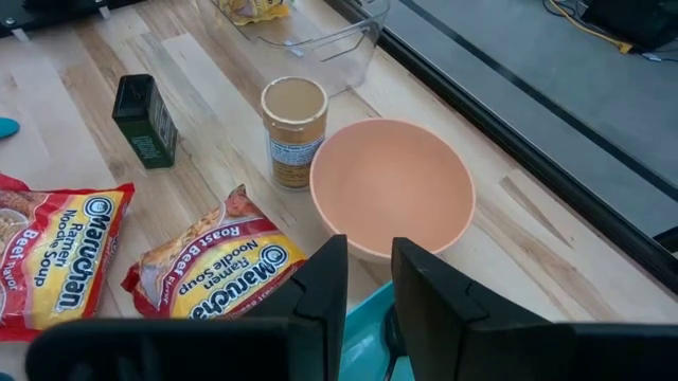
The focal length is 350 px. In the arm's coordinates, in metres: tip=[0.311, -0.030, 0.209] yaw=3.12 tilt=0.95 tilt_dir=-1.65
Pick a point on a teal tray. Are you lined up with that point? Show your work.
Teal tray: pixel (366, 349)
Going straight down, the gripper lands at: (331, 356)
Offset right in the image ≈ 0.029 m
Offset up in the image ≈ 0.005 m
Image right, in the arm's axes = (cos(yaw), sin(yaw)) = (cos(3.12), sin(3.12)) = (-1.000, 0.022)
Image up, in the arm's axes = (-sin(yaw), cos(yaw)) = (-0.022, -1.000)
Move = offset right · image right + offset up · image up = 0.029 · (-1.000, 0.022) + 0.005 · (-0.022, -1.000) = (-0.029, -0.004) m
Target = tip + move = (0.311, -0.030) + (-0.029, -0.004) = (0.282, -0.034) m
Distance to move = √((-0.029)² + (-0.004)²) = 0.029 m
Lined up (within 0.02 m)? 0.029 ≥ 0.02, so no
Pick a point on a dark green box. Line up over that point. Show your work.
Dark green box: pixel (142, 118)
Going straight down, the gripper lands at: (331, 356)
Offset right in the image ≈ -0.181 m
Offset up in the image ≈ 0.184 m
Image right, in the arm's axes = (cos(yaw), sin(yaw)) = (cos(3.12), sin(3.12)) = (-1.000, 0.022)
Image up, in the arm's axes = (-sin(yaw), cos(yaw)) = (-0.022, -1.000)
Move = offset right · image right + offset up · image up = -0.181 · (-1.000, 0.022) + 0.184 · (-0.022, -1.000) = (0.177, -0.188) m
Target = tip + move = (0.311, -0.030) + (0.177, -0.188) = (0.488, -0.218) m
Distance to move = √(0.177² + (-0.188)²) = 0.258 m
Lined up before the move (within 0.02 m)? 0.258 ≥ 0.02, so no
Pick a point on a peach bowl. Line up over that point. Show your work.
Peach bowl: pixel (392, 183)
Going straight down, the gripper lands at: (331, 356)
Offset right in the image ≈ 0.062 m
Offset up in the image ≈ 0.168 m
Image right, in the arm's axes = (cos(yaw), sin(yaw)) = (cos(3.12), sin(3.12)) = (-1.000, 0.022)
Image up, in the arm's axes = (-sin(yaw), cos(yaw)) = (-0.022, -1.000)
Move = offset right · image right + offset up · image up = 0.062 · (-1.000, 0.022) + 0.168 · (-0.022, -1.000) = (-0.066, -0.167) m
Target = tip + move = (0.311, -0.030) + (-0.066, -0.167) = (0.245, -0.197) m
Distance to move = √((-0.066)² + (-0.167)²) = 0.180 m
Lined up before the move (within 0.02 m)? 0.180 ≥ 0.02, so no
